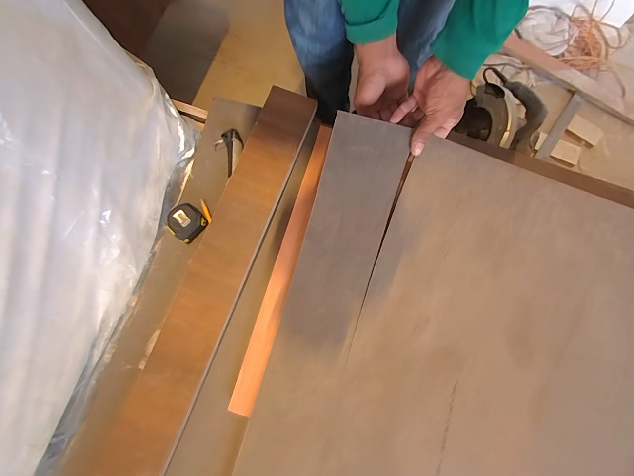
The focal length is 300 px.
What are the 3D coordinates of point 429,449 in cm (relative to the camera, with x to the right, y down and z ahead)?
(18.4, 34.6, 49.3)

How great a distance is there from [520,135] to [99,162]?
3.136 feet

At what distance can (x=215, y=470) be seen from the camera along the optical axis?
50.2 centimetres

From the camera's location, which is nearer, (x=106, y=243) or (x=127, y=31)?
(x=106, y=243)

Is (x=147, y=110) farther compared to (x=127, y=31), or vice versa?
(x=127, y=31)

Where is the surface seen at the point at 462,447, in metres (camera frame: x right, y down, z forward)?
(0.236, 0.340, 0.491)

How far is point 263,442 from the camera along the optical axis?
492mm

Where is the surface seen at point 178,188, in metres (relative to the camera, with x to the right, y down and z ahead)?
(-0.291, -0.103, 0.636)

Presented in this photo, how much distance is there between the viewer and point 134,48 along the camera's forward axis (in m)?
0.639

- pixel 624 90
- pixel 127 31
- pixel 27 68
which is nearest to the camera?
pixel 27 68

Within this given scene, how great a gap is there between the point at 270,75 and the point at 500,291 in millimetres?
926

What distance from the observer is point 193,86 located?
0.985 meters

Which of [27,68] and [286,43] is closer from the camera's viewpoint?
[27,68]

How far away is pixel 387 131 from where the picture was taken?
0.496m

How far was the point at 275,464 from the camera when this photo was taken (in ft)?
1.599

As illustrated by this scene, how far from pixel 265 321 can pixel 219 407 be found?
170 millimetres

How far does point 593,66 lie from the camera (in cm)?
99.0

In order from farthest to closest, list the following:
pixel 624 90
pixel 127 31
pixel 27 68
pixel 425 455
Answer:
pixel 624 90
pixel 127 31
pixel 425 455
pixel 27 68

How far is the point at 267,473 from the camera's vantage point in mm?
484

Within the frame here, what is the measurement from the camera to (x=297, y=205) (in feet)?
1.900

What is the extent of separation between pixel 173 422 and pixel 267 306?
238 millimetres

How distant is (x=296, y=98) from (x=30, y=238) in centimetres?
49.3

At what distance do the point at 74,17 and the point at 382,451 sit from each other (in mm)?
781
